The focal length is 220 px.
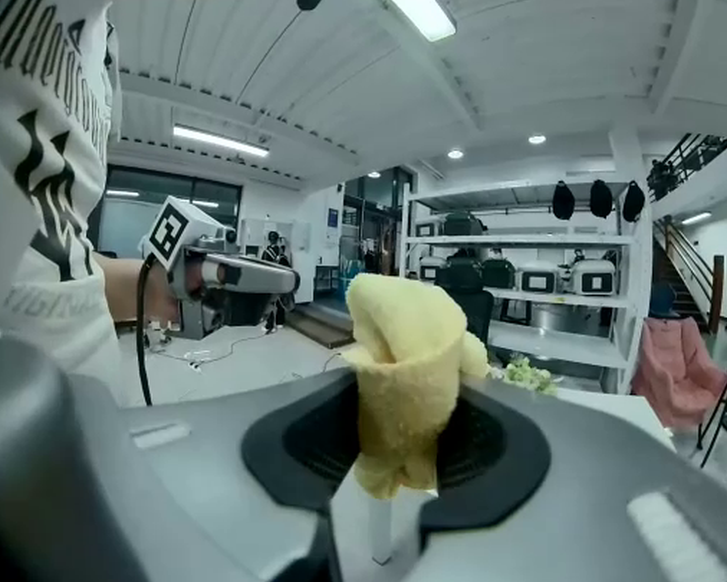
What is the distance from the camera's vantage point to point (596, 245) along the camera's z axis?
988 millimetres

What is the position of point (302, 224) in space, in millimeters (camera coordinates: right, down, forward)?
(-1319, -1370, 4437)

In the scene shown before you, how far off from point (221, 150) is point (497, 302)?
543.5 centimetres

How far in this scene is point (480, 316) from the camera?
1.370 metres

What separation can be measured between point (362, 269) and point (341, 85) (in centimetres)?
400.6

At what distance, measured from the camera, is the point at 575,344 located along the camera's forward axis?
1262mm

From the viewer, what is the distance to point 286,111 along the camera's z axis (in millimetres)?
2022

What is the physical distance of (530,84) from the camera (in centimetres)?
104.5

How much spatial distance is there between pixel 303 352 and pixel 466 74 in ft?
11.672

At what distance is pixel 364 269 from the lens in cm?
537.9

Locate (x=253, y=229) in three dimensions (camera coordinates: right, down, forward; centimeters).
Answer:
(-206.3, -108.9, 378.1)

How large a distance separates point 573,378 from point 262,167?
5789 mm

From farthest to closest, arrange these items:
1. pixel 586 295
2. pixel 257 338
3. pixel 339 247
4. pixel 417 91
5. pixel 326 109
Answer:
pixel 339 247 > pixel 257 338 > pixel 326 109 > pixel 417 91 > pixel 586 295

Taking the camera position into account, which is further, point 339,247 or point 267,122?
point 339,247

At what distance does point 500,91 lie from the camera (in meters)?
1.267

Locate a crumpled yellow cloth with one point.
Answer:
(401, 368)

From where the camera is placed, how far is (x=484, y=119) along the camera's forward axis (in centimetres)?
171.6

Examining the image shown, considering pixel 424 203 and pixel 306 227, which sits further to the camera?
pixel 306 227
